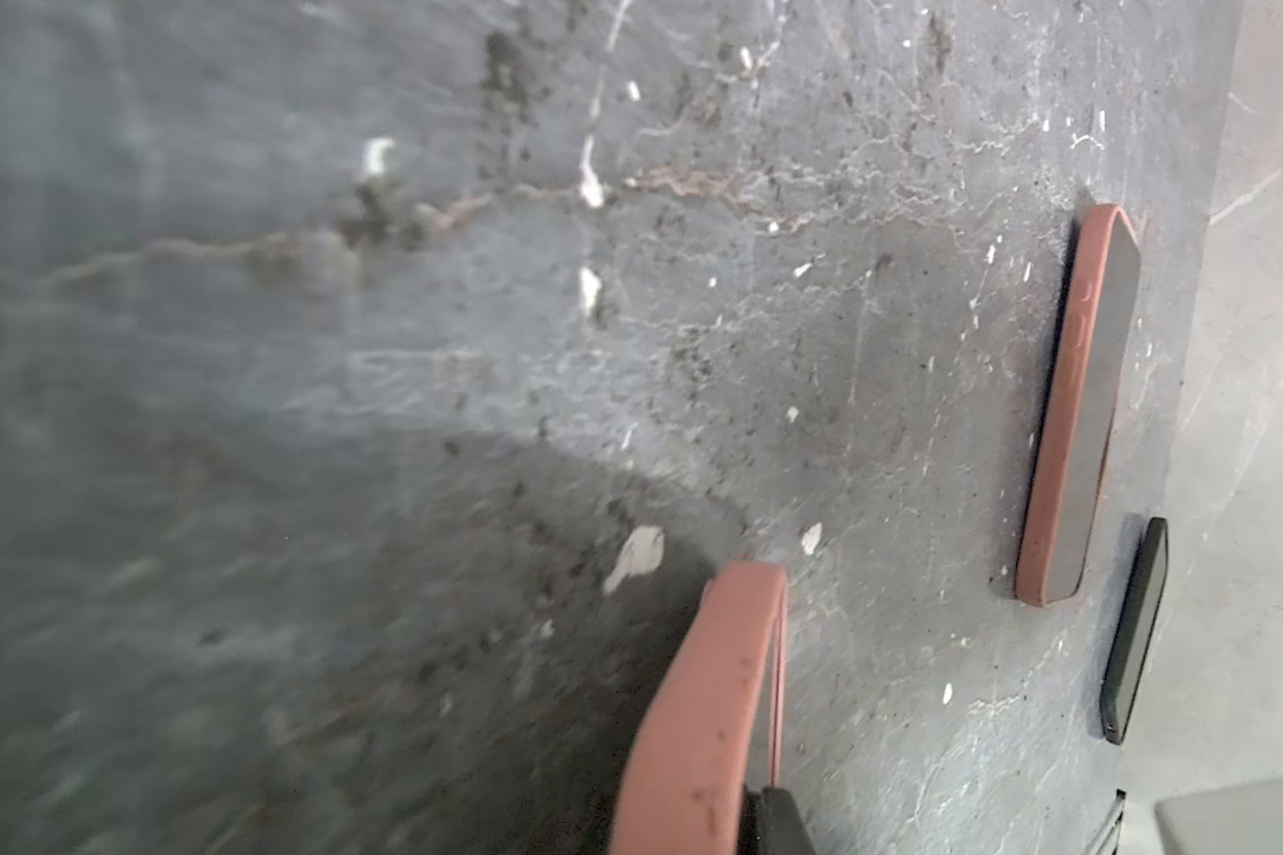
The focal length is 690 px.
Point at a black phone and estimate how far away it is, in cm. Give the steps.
Position in the image: (1138, 631)
Opposite edges: (1105, 739), (1163, 518)
Size in the image = sqrt((1163 - 1105)**2 + (739 - 518)**2) = 228 px
Physical size ~ 15.6 cm
Depth = focal length * physical size / size in the image = 690 * 15.6 / 228 = 47.2 cm
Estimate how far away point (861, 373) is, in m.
0.154
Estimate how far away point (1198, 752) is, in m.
0.597
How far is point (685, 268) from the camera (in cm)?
10.7
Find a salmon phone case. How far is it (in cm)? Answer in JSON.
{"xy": [675, 828], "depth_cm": 6.8}
